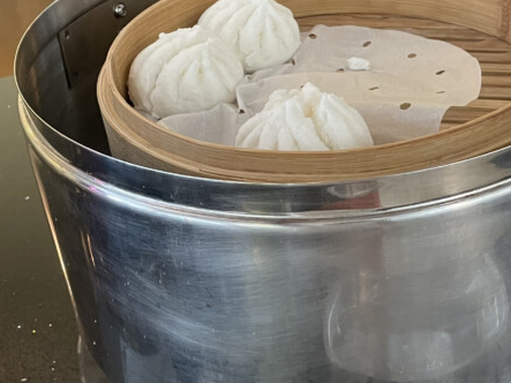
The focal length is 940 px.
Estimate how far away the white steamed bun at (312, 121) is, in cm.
56.2
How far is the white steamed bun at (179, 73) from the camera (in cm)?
64.0
